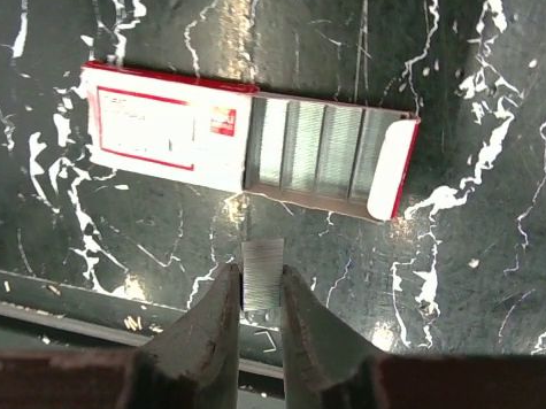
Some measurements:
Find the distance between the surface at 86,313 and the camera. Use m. 0.247 m
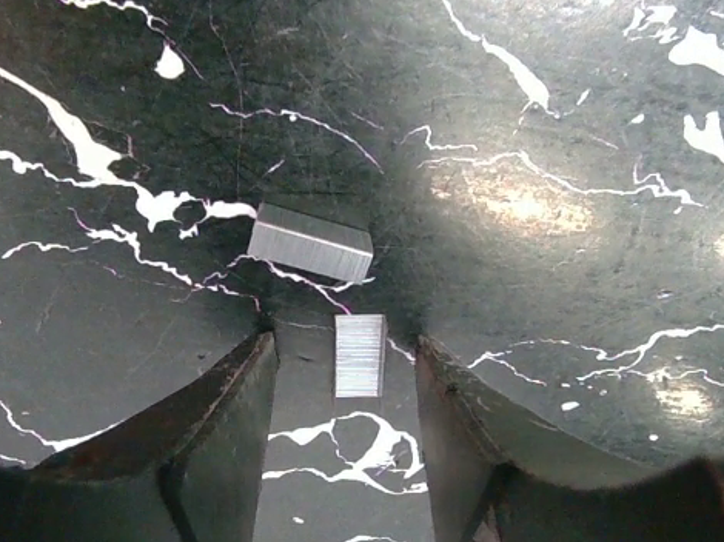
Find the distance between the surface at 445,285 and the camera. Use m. 0.147 m
